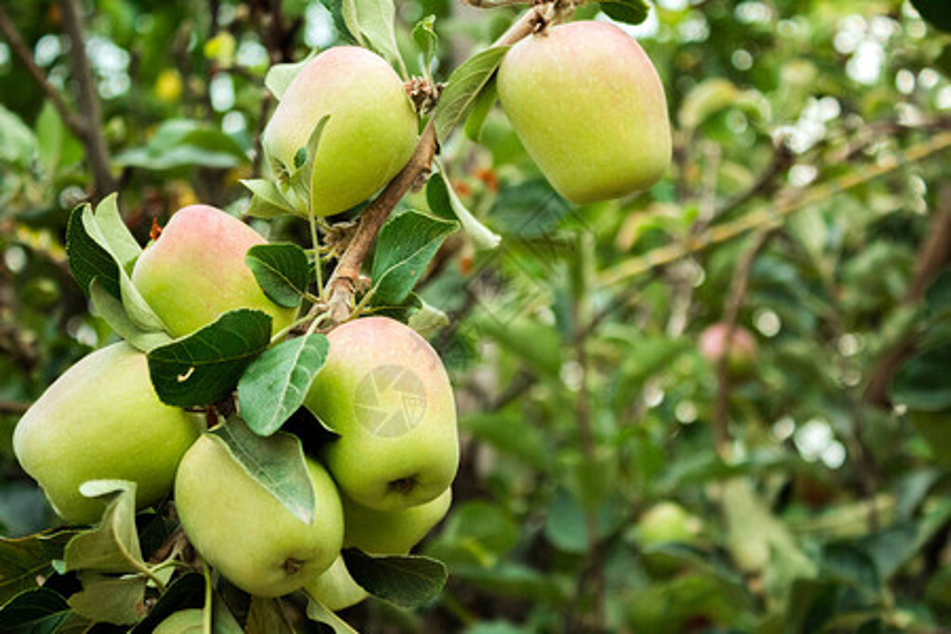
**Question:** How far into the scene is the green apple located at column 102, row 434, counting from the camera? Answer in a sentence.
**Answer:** The distance between the camera and the green apple located at column 102, row 434 comes out to 63.9 centimetres.

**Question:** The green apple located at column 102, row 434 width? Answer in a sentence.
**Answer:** The true width of the green apple located at column 102, row 434 is 6.7 centimetres.

